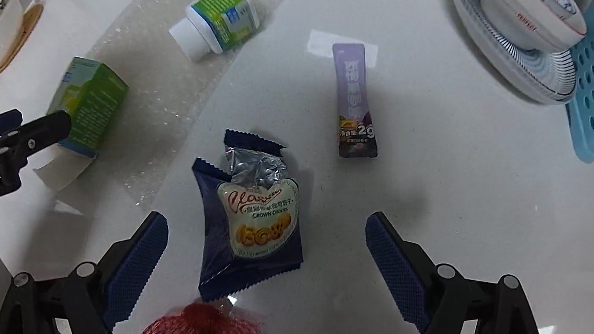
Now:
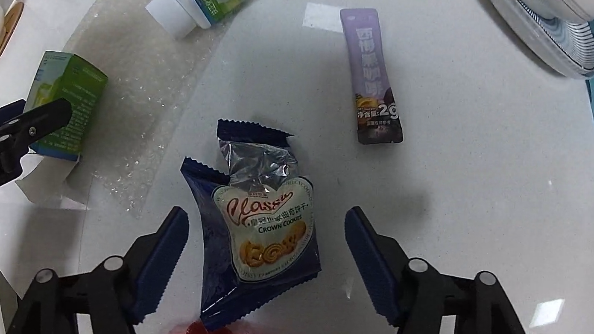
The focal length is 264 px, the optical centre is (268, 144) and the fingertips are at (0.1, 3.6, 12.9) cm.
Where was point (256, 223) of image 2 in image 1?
[251, 210]
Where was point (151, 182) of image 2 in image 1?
[162, 179]
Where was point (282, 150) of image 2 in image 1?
[275, 158]
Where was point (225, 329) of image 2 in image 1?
[217, 308]
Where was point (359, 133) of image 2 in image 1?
[340, 148]
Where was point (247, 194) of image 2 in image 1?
[245, 189]
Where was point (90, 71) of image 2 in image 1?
[115, 79]
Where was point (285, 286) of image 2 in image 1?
[272, 271]
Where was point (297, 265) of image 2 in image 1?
[283, 251]
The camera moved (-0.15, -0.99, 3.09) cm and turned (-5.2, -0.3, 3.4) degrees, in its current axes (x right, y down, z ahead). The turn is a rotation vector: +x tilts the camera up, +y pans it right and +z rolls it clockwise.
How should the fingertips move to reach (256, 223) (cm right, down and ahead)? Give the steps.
Same point in image 1: (251, 210)
Lens distortion: small
Corrected for the turn = (251, 210) rotated by (5.2, 0.3, -3.4) degrees = (256, 186)
Disparity in y = 186 − 223 = -37 px
Pixels from centre = 186 − 144 = 42 px
Depth = (focal length × move down − pixels from centre × move ahead) ÷ disparity = (264 × (-0.99) − 42 × 3.09) ÷ (-37) = (-261.36 − 129.78) ÷ (-37) = -391.14 ÷ (-37) = 10.6 cm
Right of the camera = (x − centre x) × depth ÷ focal length = (256 − 268) × 10.6 ÷ 264 = -0.5 cm
Down from the camera = (y − centre y) × depth ÷ focal length = (223 − 144) × 10.6 ÷ 264 = 3.2 cm
Offset = (right, down, depth) − fingertips = (-0.5, 3.2, 10.6) − (0.1, 3.6, 12.9) = (-0.6, -0.4, -2.3) cm
Between the fingers? yes
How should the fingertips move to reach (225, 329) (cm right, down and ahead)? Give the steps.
Same point in image 1: (217, 308)
Lens distortion: too large to triangulate
Depth by eye ≈ 12.2 cm
Right of the camera ≈ -2.5 cm
Down from the camera ≈ 10.5 cm
Offset = (right, down, depth) − fingertips = (-2.5, 10.5, 12.2) − (0.1, 3.6, 12.9) = (-2.6, 6.9, -0.7) cm
Between the fingers? no
